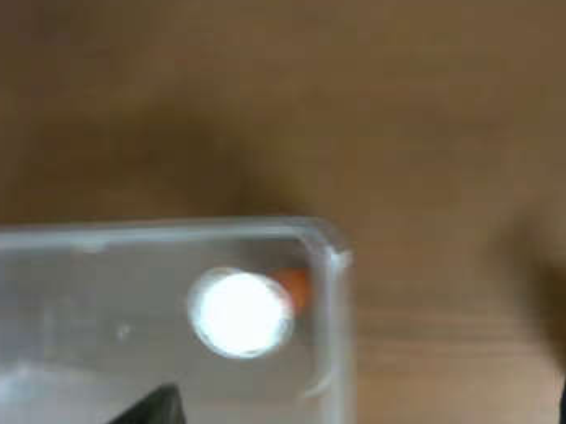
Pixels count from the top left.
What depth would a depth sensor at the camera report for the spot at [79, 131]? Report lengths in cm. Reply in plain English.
Depth: 39.5 centimeters.

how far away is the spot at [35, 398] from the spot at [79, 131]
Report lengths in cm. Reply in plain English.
approx 19.2 centimeters

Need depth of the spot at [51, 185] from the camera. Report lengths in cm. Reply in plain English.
The spot at [51, 185] sits about 39.8 centimeters away.

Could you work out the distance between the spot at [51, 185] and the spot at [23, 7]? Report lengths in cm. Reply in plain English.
Roughly 13.0 centimeters.

